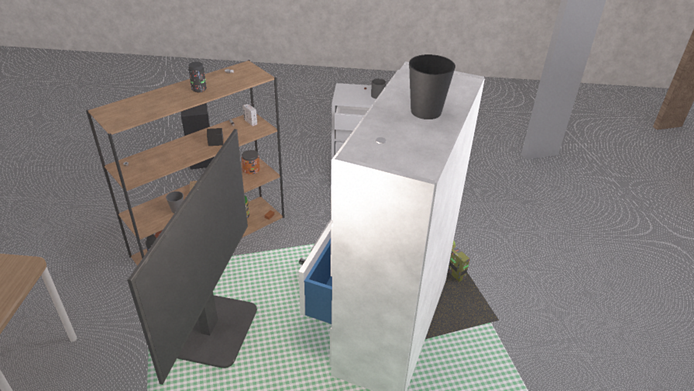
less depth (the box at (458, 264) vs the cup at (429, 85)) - The cup
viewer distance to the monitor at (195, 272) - 1.34 metres
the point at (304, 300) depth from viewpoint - 1.35 metres
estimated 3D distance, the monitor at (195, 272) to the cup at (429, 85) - 0.69 metres
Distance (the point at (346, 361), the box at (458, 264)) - 0.49 metres
